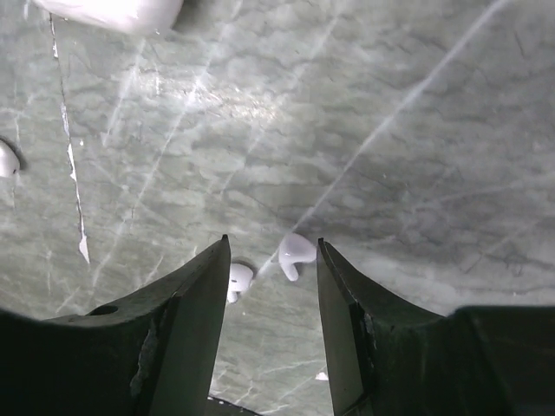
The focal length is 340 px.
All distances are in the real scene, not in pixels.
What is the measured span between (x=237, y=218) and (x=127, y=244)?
0.080 metres

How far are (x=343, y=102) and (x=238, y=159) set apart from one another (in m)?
0.055

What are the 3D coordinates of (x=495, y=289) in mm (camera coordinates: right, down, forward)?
(101, 40, 162)

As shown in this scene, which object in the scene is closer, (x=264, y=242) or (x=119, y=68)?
(x=119, y=68)

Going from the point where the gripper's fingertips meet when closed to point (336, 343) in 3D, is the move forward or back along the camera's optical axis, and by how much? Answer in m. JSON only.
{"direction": "back", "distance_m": 0.059}

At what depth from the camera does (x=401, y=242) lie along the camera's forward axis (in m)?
0.162

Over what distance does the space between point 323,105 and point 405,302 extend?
88 millimetres

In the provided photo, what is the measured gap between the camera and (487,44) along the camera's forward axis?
0.116 meters

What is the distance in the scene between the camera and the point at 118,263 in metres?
0.221

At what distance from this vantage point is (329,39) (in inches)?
5.01

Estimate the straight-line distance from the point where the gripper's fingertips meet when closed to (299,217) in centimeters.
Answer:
2.7

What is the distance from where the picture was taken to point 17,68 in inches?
6.60

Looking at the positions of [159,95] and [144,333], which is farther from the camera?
[159,95]

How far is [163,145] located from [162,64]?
0.125 feet

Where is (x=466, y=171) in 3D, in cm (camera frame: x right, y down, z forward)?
(7.4, -1.4, 13.8)

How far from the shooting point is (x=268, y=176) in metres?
0.162

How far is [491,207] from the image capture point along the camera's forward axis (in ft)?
0.469

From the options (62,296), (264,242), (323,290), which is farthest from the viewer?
(62,296)

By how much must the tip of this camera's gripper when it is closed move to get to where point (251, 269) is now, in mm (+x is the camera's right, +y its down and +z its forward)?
(-13, 17, 42)

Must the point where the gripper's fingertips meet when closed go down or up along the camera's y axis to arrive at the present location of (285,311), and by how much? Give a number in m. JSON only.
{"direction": "down", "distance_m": 0.045}

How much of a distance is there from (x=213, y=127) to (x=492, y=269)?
145mm

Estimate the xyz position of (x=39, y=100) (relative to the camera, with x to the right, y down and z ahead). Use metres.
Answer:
(-0.126, -0.055, 0.174)

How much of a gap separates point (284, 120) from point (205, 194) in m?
0.060

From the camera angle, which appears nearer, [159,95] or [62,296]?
[159,95]

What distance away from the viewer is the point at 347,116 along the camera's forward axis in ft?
0.458

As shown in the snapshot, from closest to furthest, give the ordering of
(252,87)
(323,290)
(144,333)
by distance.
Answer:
(144,333), (323,290), (252,87)

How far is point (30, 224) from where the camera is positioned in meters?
0.224
